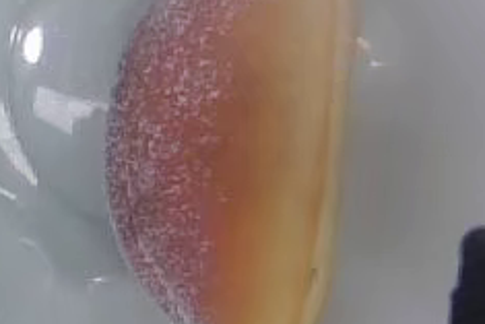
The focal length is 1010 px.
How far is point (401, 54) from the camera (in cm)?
28.7
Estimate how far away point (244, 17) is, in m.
0.246
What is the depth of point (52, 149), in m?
0.301
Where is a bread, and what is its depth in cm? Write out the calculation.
Location: (230, 100)
Endpoints: (111, 126), (341, 144)
Span in the image = sqrt((341 - 111)^2 + (144 - 126)^2) = 231 px
Physical span: about 5.8 cm
Depth = focal length * physical span / span in the image = 1010 * 5.8 / 231 = 25.4 cm
